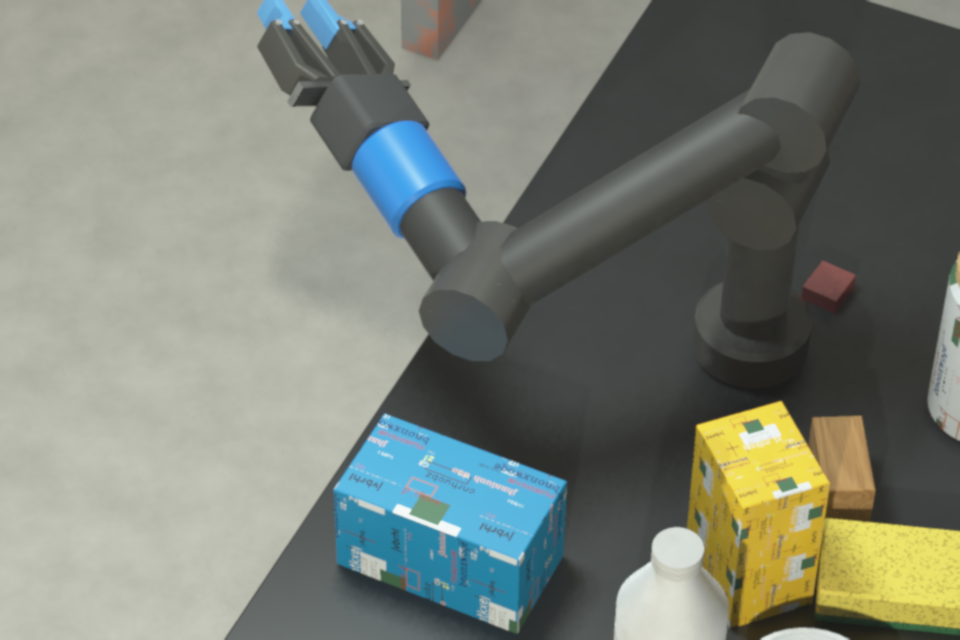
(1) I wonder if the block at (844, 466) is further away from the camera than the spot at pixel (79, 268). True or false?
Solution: false
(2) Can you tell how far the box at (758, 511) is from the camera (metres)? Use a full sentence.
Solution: The camera's distance to the box at (758, 511) comes out to 1.78 metres.
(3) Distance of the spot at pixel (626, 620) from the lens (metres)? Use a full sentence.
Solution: The depth of the spot at pixel (626, 620) is 1.70 metres.
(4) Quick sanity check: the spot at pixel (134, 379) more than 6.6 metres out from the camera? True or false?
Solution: false
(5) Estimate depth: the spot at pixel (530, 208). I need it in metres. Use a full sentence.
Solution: The spot at pixel (530, 208) is at a depth of 2.13 metres.
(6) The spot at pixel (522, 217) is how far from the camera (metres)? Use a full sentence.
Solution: By my estimate, the spot at pixel (522, 217) is 2.12 metres from the camera.
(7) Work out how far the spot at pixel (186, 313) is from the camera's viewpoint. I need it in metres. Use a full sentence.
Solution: In this image, the depth of the spot at pixel (186, 313) is roughly 2.97 metres.
